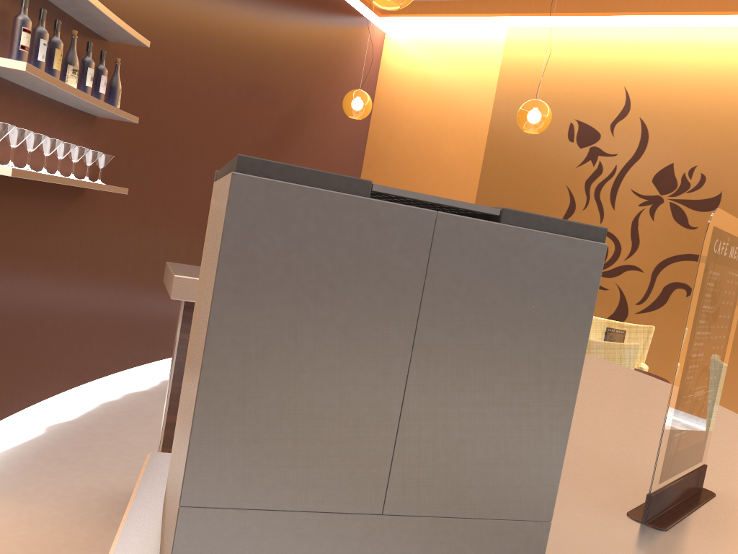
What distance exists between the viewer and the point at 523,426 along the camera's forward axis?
460 mm

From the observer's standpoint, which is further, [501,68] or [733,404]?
[501,68]

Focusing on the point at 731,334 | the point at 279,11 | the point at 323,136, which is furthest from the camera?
the point at 323,136

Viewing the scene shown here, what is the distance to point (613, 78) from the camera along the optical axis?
648 cm

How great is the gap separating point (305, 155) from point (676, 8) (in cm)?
377

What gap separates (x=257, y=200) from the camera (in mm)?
389

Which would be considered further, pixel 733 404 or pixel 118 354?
pixel 733 404

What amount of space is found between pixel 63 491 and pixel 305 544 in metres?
2.95

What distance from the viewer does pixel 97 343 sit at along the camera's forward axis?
14.0 feet

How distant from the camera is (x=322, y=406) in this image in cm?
42

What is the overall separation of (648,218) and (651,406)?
17.1 feet

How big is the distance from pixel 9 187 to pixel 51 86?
1.84ft

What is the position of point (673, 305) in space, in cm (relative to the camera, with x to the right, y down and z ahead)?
(294, 28, 618)

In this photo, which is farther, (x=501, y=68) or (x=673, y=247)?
(x=501, y=68)

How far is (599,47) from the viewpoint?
6.56m

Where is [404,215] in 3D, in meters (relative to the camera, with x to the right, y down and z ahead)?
(0.02, -0.04, 0.42)

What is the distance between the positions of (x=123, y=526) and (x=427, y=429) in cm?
33

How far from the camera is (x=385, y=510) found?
44cm

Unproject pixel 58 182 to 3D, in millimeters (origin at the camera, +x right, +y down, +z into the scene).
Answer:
(-1460, -443, 3008)

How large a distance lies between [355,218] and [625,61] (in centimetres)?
689

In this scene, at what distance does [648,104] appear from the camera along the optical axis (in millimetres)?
6327

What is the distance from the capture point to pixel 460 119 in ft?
23.8

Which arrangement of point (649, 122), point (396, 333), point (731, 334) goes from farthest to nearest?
point (649, 122) → point (731, 334) → point (396, 333)
